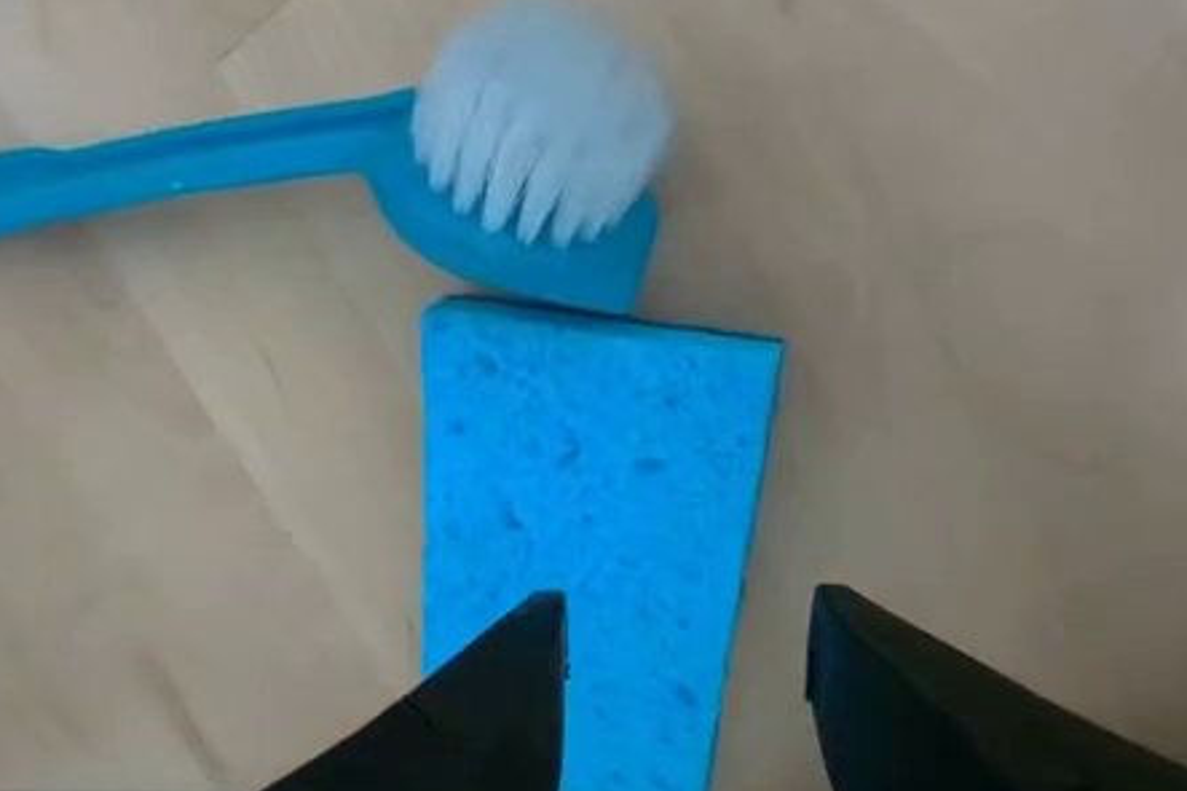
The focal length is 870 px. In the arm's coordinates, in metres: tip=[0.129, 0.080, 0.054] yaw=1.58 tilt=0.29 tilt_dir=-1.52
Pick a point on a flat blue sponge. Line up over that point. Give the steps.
Flat blue sponge: pixel (588, 534)
Spot straight below the gripper: (736, 488)
Error right in the image ≈ -0.027 m
Error up in the image ≈ -0.012 m
Image right, in the arm's axes = (cos(yaw), sin(yaw)) = (cos(1.58), sin(1.58)) = (-0.009, 1.000)
Image up, in the arm's axes = (-sin(yaw), cos(yaw)) = (-1.000, -0.009)
Move = error right × image right + error up × image up = -0.027 × (-0.009, 1.000) + (-0.012) × (-1.000, -0.009) = (0.012, -0.027) m
Target = tip + move = (0.129, 0.080) + (0.012, -0.027) = (0.141, 0.053) m
Length of the move = √(0.012² + (-0.027)²) = 0.030 m
Lined up already (within 0.02 m)? 0.030 ≥ 0.02, so no
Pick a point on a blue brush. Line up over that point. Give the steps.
Blue brush: pixel (218, 159)
Spot straight below the gripper: (736, 488)
Error right in the image ≈ -0.090 m
Error up in the image ≈ 0.054 m
Image right, in the arm's axes = (cos(yaw), sin(yaw)) = (cos(1.58), sin(1.58)) = (-0.009, 1.000)
Image up, in the arm's axes = (-sin(yaw), cos(yaw)) = (-1.000, -0.009)
Move = error right × image right + error up × image up = -0.090 × (-0.009, 1.000) + 0.054 × (-1.000, -0.009) = (-0.053, -0.090) m
Target = tip + move = (0.129, 0.080) + (-0.053, -0.090) = (0.076, -0.010) m
Length of the move = √((-0.053)² + (-0.090)²) = 0.104 m
Lined up already (within 0.02 m)? 0.104 ≥ 0.02, so no
